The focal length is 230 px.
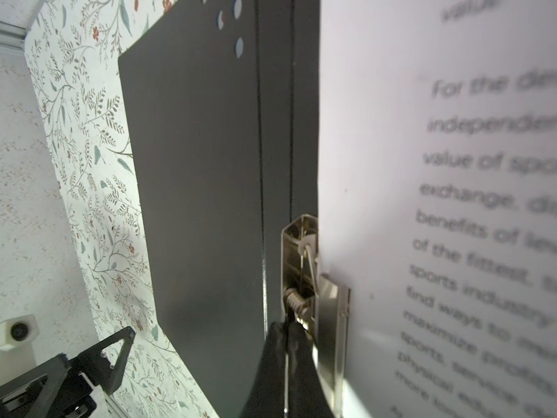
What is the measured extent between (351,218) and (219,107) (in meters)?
0.11

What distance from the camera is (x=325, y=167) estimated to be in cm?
8.0

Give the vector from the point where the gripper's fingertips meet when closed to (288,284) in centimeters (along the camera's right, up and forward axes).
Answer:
(0.1, 1.8, 0.4)

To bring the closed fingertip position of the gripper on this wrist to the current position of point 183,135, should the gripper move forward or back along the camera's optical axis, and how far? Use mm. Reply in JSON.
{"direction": "forward", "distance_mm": 92}

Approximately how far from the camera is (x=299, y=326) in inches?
3.47

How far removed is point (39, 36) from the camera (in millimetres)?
373

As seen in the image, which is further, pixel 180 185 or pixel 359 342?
pixel 180 185

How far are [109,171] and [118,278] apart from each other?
0.554 ft

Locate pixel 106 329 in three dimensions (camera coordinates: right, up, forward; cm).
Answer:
(-34.6, -22.5, 48.8)

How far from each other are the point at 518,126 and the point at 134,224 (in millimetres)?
363

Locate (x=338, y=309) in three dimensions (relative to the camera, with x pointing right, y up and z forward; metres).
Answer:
(0.021, -0.033, 0.082)

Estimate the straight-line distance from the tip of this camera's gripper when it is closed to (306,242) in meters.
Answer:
0.04

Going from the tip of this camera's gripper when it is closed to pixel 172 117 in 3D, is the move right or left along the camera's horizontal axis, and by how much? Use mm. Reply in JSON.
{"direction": "left", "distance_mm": 92}

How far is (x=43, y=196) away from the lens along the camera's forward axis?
1.685 feet

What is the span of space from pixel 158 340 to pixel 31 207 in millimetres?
412

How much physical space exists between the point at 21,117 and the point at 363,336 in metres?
0.71

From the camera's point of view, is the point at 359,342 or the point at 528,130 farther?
the point at 359,342

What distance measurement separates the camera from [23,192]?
0.49m

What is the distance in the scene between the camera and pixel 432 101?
0.163 ft

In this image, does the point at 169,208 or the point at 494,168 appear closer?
the point at 494,168

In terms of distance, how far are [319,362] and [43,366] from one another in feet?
0.94

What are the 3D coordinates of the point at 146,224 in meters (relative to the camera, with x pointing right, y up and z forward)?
(-0.158, -0.017, 0.286)

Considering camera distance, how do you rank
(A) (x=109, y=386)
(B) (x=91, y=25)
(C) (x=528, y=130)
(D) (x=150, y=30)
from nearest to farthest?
(C) (x=528, y=130)
(D) (x=150, y=30)
(B) (x=91, y=25)
(A) (x=109, y=386)

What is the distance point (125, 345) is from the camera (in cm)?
32.2

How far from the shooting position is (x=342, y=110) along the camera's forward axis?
6.8 centimetres

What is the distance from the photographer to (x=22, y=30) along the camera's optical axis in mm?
452

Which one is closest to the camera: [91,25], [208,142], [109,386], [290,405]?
[290,405]
